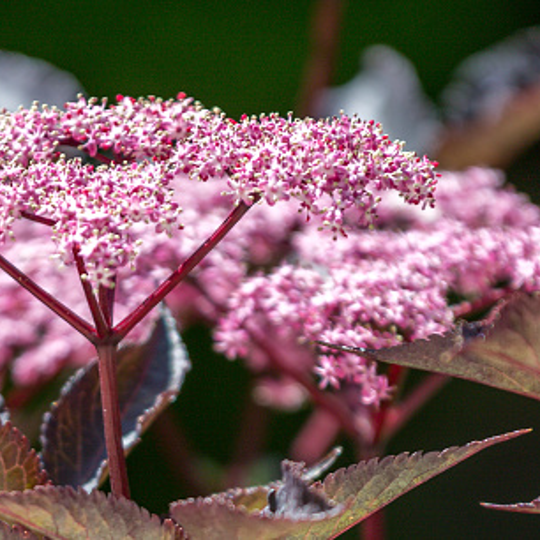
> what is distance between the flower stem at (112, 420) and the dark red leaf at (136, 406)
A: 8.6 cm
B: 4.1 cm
B
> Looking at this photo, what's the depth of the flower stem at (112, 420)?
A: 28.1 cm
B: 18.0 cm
A
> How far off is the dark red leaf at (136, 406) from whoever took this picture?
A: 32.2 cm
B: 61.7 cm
A
